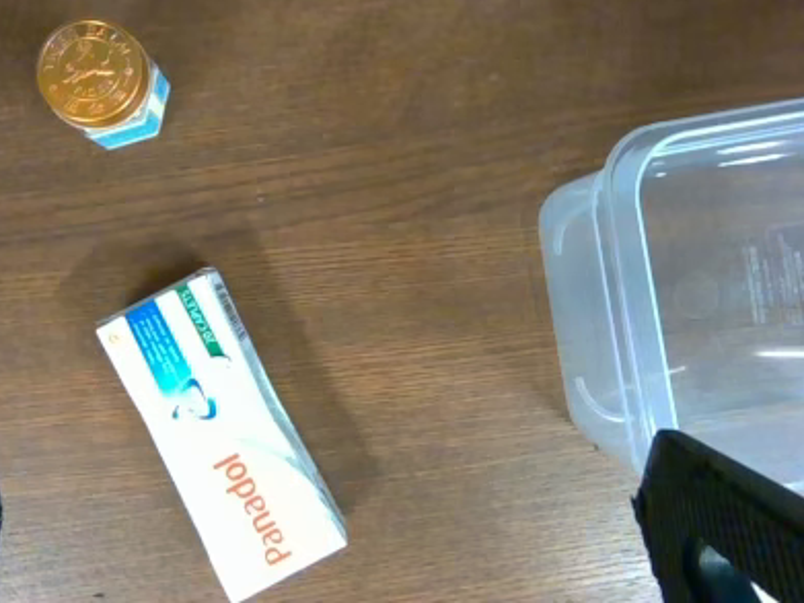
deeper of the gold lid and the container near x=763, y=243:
The container
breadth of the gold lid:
3.9 cm
